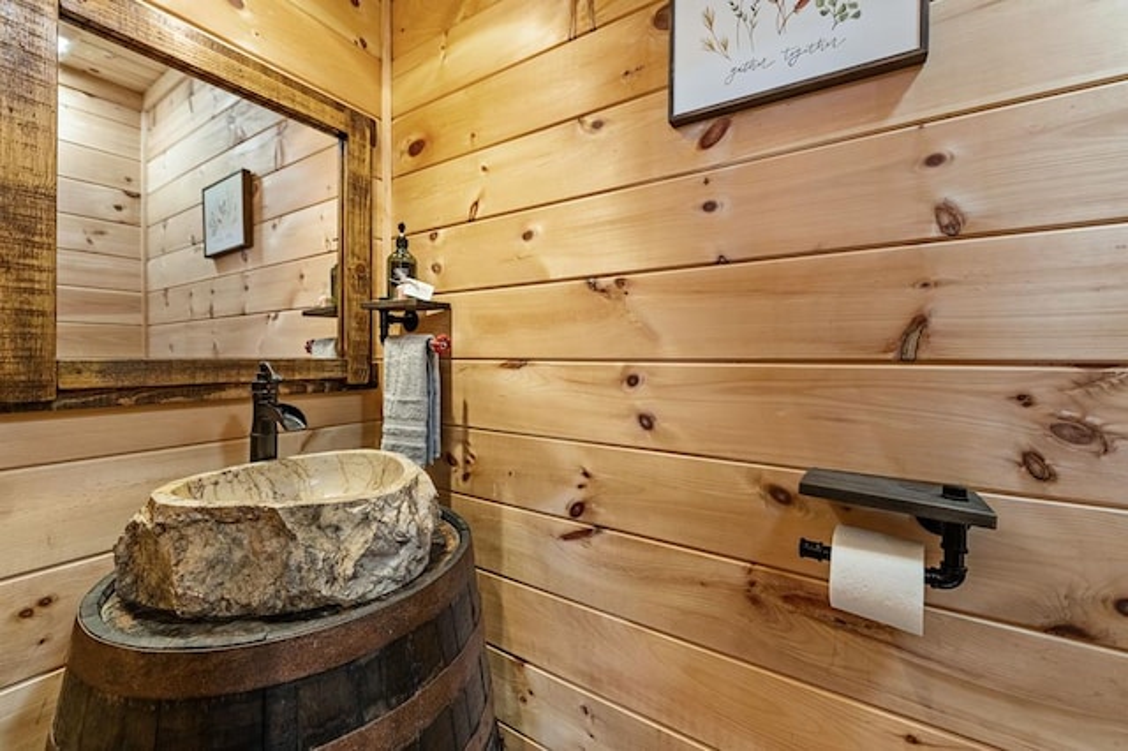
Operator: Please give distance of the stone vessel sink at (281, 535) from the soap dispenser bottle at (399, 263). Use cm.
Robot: Just about 74.0 cm.
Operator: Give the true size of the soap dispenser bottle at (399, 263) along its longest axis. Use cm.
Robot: Roughly 16.4 cm.
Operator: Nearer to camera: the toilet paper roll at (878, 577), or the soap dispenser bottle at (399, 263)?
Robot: The toilet paper roll is in front.
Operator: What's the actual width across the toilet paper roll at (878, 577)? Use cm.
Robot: 12.1 cm or so.
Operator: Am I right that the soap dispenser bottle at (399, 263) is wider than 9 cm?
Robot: no
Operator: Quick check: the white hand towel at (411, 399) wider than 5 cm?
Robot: yes
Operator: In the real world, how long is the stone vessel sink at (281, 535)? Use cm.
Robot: 39.5 cm.
